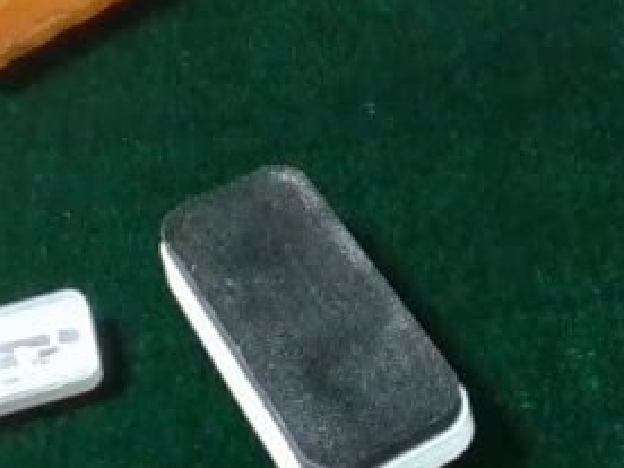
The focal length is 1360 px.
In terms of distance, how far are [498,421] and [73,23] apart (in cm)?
26.6

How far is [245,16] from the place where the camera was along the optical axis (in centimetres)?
58.7

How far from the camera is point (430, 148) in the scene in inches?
20.54

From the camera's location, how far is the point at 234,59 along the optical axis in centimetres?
56.9

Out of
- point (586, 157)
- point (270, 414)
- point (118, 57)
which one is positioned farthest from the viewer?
point (118, 57)

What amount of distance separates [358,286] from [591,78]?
157 millimetres

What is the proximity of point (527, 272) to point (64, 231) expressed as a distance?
0.172 meters

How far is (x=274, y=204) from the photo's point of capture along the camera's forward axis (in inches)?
18.44

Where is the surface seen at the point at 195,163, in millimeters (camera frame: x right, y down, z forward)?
(-44, -27, 532)

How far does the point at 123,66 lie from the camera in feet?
1.888

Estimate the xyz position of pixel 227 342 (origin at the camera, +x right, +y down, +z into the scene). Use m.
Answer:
(-0.027, 0.034, 0.436)

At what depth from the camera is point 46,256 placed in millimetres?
511

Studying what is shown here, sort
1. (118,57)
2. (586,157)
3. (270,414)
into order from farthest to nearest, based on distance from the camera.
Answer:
(118,57), (586,157), (270,414)

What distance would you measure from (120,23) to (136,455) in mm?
218

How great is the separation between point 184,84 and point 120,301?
0.368 ft

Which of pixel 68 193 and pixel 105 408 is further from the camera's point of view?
pixel 68 193

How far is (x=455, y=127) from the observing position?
1.730ft

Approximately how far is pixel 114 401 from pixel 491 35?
21.9 cm

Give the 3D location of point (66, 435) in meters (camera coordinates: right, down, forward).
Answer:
(-0.079, 0.066, 0.457)

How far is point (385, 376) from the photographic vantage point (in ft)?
1.361

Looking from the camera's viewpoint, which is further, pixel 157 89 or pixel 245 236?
pixel 157 89

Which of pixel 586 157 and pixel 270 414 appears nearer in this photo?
pixel 270 414

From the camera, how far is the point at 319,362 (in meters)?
0.421
